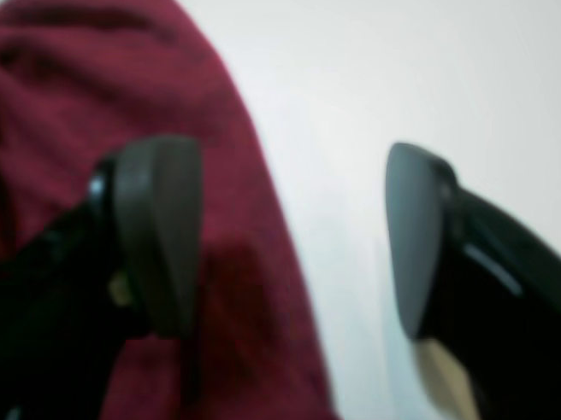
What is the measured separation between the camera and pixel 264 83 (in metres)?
0.152

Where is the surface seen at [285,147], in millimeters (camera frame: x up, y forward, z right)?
(19, 144, 2)

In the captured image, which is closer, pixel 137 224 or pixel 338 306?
pixel 137 224

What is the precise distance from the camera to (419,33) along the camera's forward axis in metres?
0.152

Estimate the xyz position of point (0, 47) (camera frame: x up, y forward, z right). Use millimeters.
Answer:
(51, 149, -88)

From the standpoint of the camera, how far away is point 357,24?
156 mm

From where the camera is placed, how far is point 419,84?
0.145 meters

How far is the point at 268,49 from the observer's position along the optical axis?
0.157 m

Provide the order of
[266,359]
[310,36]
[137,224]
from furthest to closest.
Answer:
[310,36], [266,359], [137,224]

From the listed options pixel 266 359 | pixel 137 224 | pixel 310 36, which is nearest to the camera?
pixel 137 224

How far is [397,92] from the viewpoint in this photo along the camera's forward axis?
146mm

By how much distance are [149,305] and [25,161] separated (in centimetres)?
7.6

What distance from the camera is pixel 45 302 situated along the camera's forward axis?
0.229 feet

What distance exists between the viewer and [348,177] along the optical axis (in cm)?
13.8

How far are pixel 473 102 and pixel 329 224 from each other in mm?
58

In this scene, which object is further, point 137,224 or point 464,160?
point 464,160

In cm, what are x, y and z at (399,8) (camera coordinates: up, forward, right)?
(6.8, 15.7, 4.0)

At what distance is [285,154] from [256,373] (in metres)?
0.064

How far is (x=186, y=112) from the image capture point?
0.454ft

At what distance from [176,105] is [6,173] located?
5.3 centimetres

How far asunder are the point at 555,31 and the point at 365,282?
0.334 feet

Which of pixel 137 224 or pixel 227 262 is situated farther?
pixel 227 262
